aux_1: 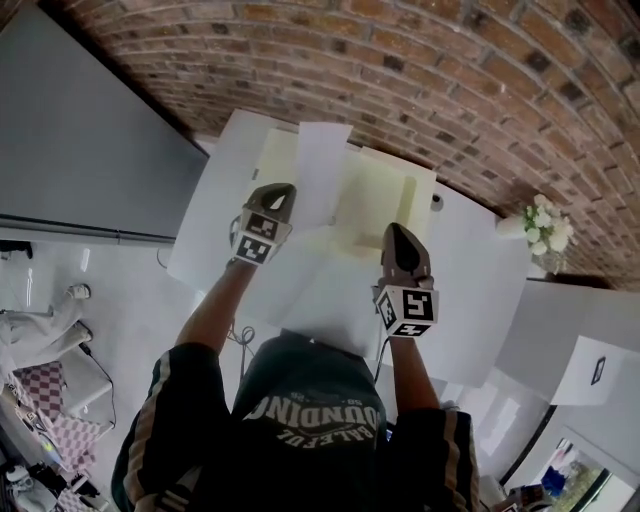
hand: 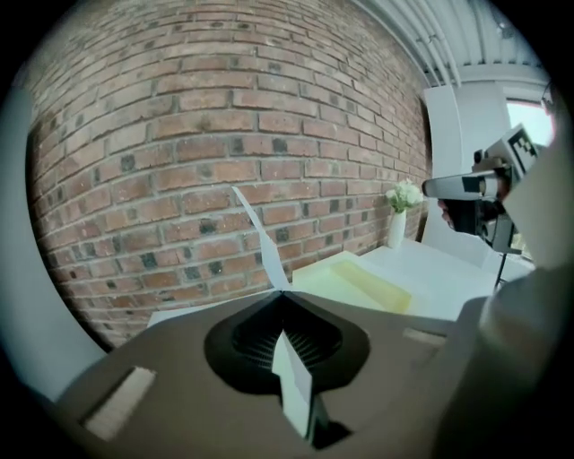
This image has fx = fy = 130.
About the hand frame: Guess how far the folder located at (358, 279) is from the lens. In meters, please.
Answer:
around 0.375 metres
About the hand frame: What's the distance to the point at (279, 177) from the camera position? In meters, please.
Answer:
around 0.329 metres
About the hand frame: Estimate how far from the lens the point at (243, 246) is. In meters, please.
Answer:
around 0.340 metres
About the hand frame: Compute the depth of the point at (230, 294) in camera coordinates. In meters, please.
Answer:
around 0.358 metres
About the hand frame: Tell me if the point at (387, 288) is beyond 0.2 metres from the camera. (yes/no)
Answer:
yes
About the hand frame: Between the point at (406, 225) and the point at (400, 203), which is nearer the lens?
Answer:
the point at (400, 203)
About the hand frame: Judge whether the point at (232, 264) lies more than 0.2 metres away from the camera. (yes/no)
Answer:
yes
